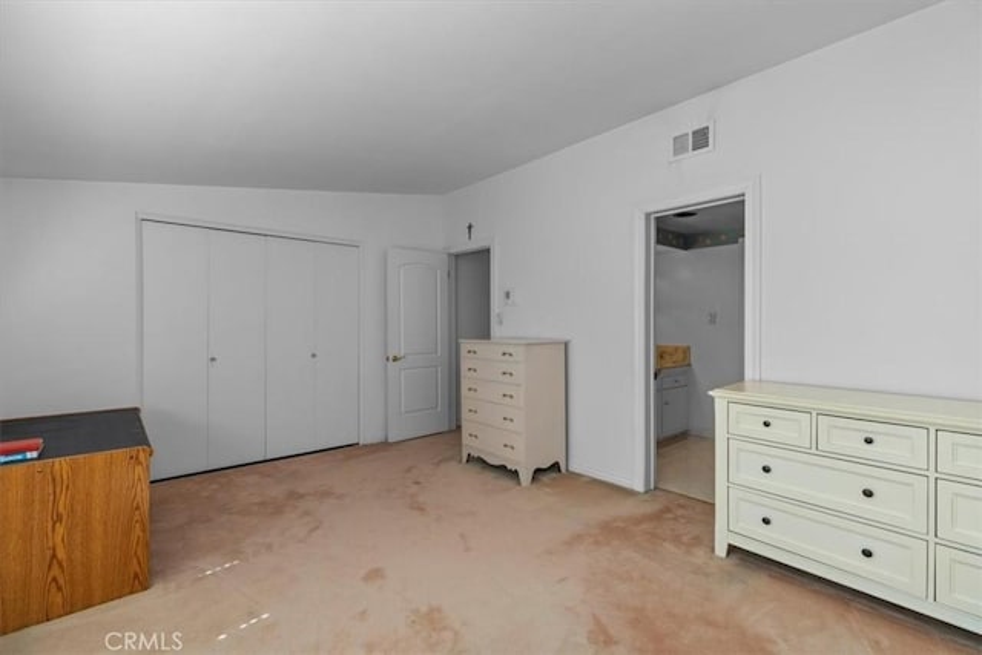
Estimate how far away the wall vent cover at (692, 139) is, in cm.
288.7
